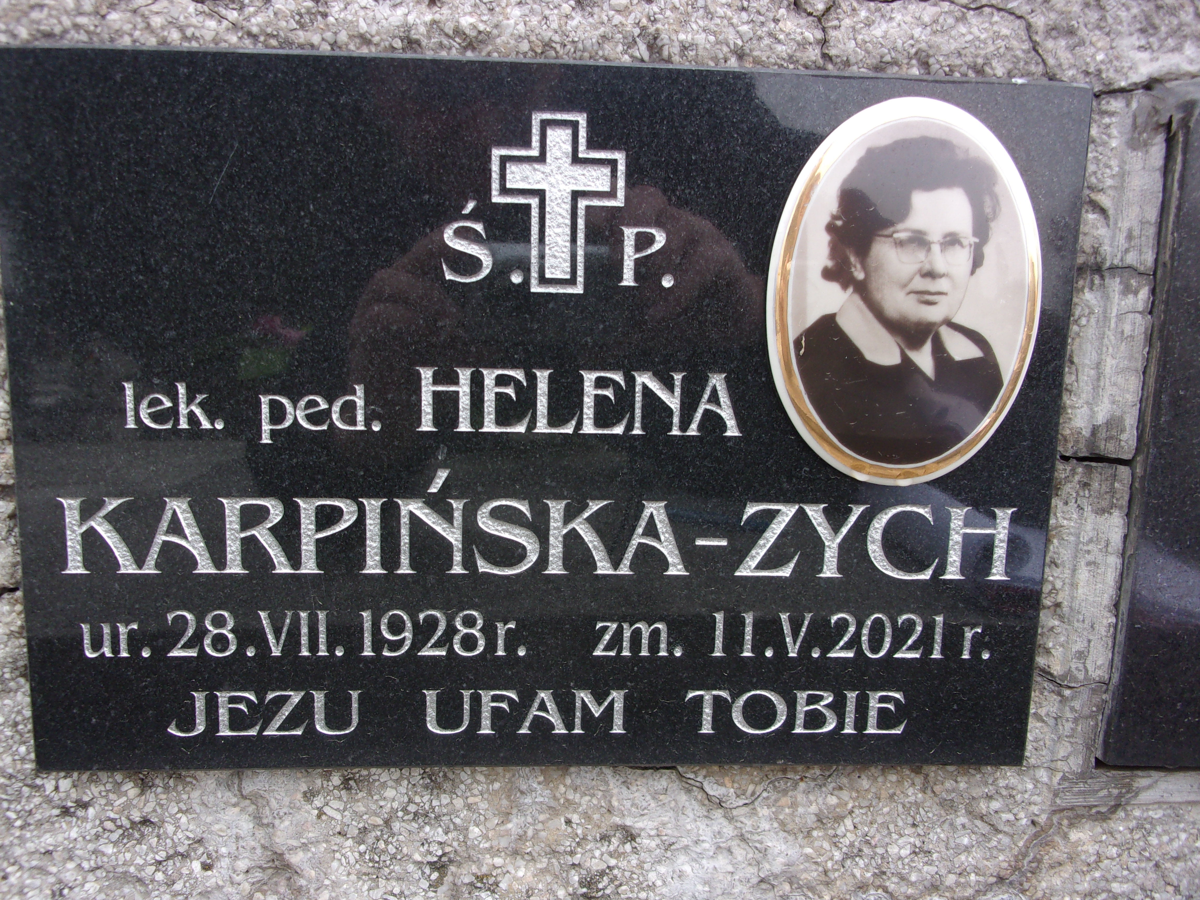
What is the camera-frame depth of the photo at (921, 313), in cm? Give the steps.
Opposite edges: (903, 98), (903, 485)
Physical size parallel to the image plane ≈ 11.3 cm
Size in the image = 485 - 98 = 387 px
Focal length ≈ 970 px
Distance = focal length * physical size / size in the image = 970 * 11.3 / 387 = 28.3 cm
